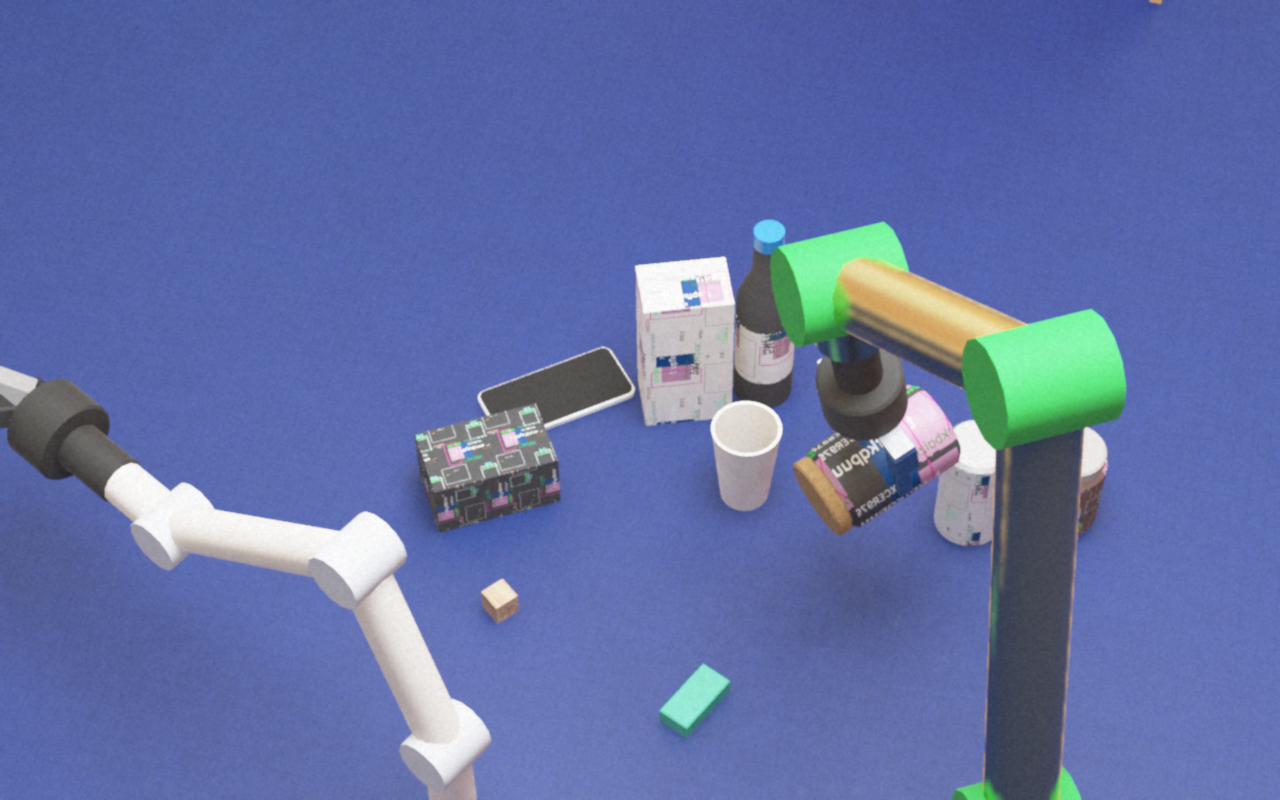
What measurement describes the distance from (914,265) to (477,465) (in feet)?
1.851

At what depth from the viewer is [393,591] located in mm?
1798

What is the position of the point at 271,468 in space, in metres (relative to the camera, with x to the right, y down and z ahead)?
(-0.373, 0.069, 2.321)

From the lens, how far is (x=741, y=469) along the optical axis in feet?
7.271

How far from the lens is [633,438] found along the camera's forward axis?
234.0 cm

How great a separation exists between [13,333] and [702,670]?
33.55 inches

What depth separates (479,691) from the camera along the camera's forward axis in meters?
2.145

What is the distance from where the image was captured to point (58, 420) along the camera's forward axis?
79.01 inches

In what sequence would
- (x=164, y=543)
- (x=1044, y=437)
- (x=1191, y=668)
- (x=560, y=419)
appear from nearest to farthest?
1. (x=1044, y=437)
2. (x=164, y=543)
3. (x=1191, y=668)
4. (x=560, y=419)

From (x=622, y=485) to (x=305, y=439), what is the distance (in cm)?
33.0

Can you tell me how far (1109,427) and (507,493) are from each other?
0.619m

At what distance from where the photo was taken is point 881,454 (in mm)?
2003

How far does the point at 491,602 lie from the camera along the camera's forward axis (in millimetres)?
2180

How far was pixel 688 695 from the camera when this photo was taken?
211.7 cm

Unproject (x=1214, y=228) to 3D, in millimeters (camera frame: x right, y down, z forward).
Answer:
(632, -189, 2522)

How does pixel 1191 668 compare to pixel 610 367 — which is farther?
pixel 610 367

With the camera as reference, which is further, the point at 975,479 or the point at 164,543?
the point at 975,479
